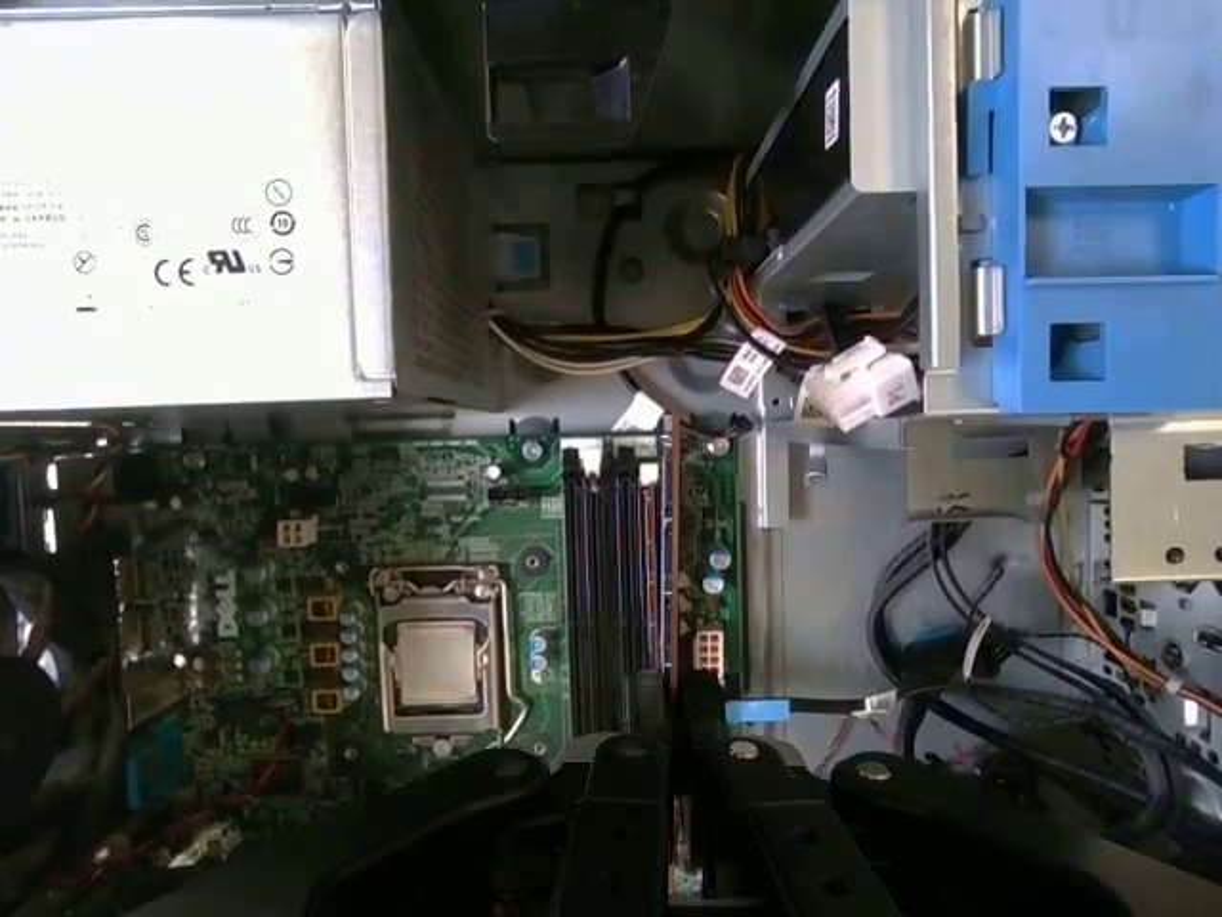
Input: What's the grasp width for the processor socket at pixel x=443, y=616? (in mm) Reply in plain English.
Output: About 47 mm, judging by the image.
